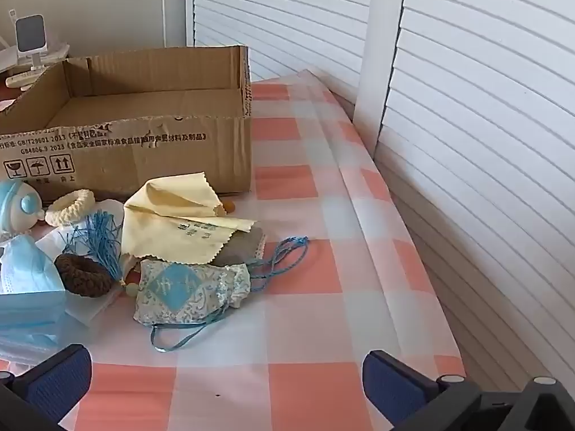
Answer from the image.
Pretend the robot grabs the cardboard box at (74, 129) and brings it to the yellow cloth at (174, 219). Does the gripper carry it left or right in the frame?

Right.

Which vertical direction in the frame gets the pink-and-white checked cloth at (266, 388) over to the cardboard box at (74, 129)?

Up.

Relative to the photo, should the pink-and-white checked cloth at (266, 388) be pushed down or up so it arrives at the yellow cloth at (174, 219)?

Up.

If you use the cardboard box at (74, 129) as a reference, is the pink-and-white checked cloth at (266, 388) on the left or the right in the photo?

Right.

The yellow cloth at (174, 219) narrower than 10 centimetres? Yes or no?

Yes.

